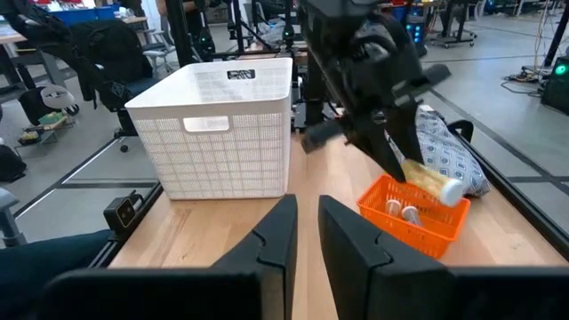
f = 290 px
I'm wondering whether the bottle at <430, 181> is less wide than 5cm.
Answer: Yes.
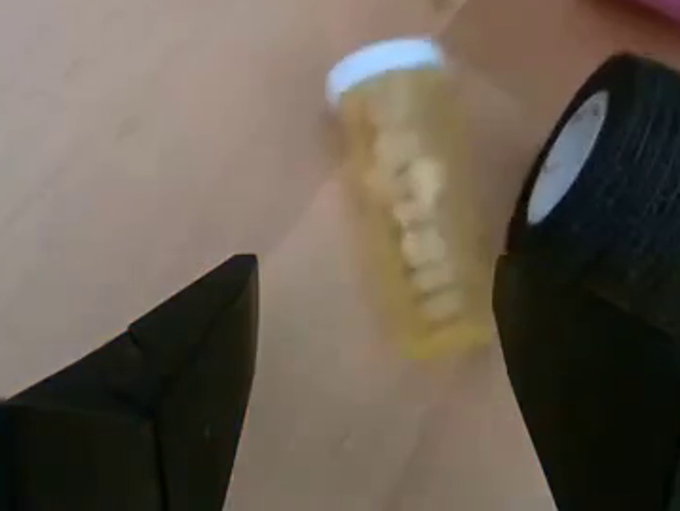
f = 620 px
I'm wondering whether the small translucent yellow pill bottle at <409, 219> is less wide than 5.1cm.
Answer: Yes.
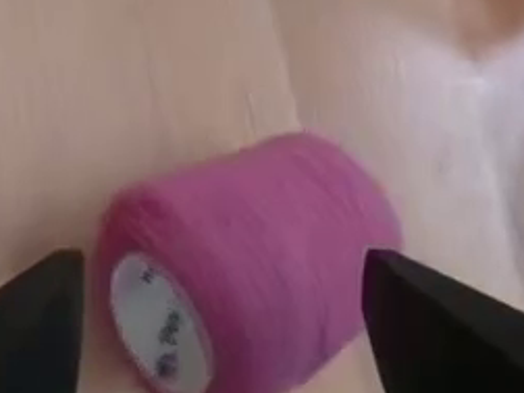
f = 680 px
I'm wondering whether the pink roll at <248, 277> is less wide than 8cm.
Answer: Yes.
